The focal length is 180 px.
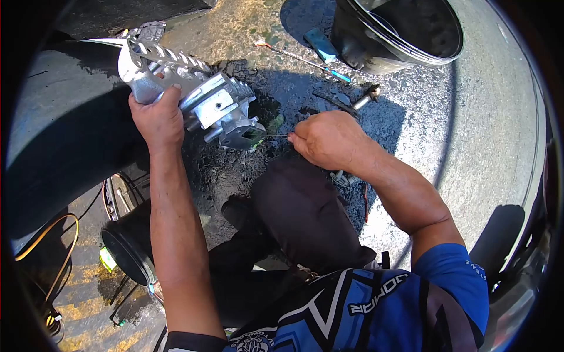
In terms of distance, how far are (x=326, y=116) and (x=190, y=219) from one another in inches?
9.89

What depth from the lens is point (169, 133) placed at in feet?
0.659

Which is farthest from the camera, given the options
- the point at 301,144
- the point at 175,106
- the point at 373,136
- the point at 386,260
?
the point at 373,136

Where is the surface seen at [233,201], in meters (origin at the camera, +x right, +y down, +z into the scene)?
(-0.184, 0.065, 0.664)

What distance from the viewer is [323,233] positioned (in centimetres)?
33.2

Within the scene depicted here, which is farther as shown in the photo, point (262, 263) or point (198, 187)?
point (262, 263)

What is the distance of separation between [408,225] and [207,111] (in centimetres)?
37.3

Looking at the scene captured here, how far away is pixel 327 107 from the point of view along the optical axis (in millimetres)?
535

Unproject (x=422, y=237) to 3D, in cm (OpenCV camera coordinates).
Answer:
(22.3, 8.5, 21.4)

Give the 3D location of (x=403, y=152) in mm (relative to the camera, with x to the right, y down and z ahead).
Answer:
(456, -119, 566)

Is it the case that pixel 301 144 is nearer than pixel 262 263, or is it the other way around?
pixel 301 144

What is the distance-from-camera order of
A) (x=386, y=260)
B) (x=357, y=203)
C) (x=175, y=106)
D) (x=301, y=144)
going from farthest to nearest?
(x=357, y=203) → (x=386, y=260) → (x=301, y=144) → (x=175, y=106)

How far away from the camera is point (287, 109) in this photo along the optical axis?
56.1cm

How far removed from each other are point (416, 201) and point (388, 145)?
42.1 cm

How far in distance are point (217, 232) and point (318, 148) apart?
2.342 feet

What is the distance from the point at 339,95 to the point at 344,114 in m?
0.343

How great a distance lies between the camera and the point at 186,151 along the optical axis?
642 mm

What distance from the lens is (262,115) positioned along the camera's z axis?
1.885 ft

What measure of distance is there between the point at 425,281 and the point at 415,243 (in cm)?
11.4

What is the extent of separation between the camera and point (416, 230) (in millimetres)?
239

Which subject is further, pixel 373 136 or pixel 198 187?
pixel 198 187

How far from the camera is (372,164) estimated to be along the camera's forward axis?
0.228 meters

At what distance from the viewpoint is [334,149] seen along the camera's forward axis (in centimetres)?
23.6
